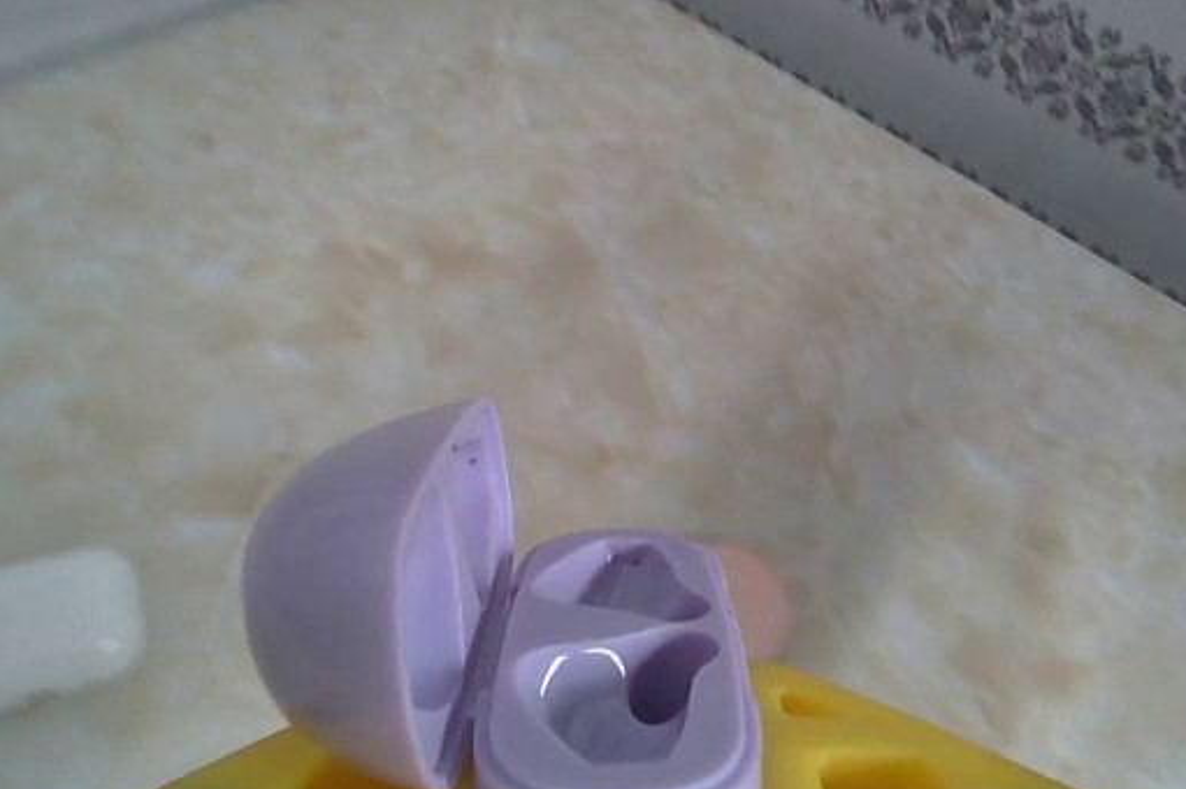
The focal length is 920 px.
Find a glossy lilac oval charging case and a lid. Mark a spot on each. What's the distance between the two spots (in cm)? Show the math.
Glossy lilac oval charging case: at (586, 669), depth: about 7.2 cm
Lid: at (379, 555), depth: about 5.8 cm
Offset across the image: about 1.7 cm
Depth offset = 7.2 - 5.8 = 1.4 cm
Total distance = sqrt(offset across the image^2 + depth offset^2) = sqrt(1.7^2 + 1.4^2) = 2.2 cm
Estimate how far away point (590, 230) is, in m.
0.490
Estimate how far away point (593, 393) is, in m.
0.416
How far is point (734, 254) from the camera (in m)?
0.509
